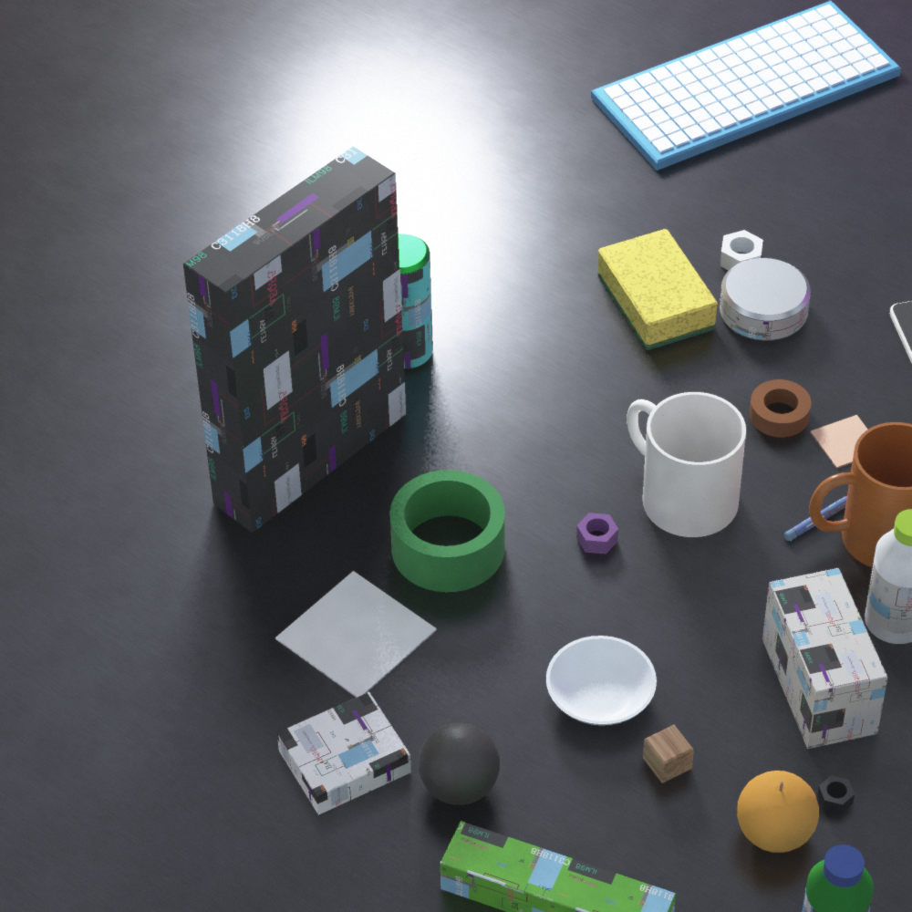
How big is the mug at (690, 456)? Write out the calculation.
True size ≈ 12.9 cm
Endpoints: (681, 393), (703, 535)
Apparent size = √((703 - 681)² + (535 - 393)²) = 144 px
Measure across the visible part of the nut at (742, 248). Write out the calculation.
True size ≈ 4.2 cm
Endpoints: (721, 254), (761, 243)
Apparent size = √((761 - 721)² + (254 - 243)²) = 41 px
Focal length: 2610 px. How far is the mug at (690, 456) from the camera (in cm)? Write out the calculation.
Depth = focal length · true size / apparent size = 2610 · 12.9 / 144 = 233.8 cm
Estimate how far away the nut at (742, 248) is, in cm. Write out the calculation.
Depth = focal length · true size / apparent size = 2610 · 4.2 / 41 = 267.4 cm
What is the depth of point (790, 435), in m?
2.414
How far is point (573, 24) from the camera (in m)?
2.820
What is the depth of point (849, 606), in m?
2.178
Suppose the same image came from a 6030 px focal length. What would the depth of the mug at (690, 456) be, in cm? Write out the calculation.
Depth = focal length · true size / apparent size = 6030 · 12.9 / 144 = 540.2 cm
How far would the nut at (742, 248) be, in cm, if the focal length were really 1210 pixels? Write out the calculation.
Depth = focal length · true size / apparent size = 1210 · 4.2 / 41 = 124.0 cm
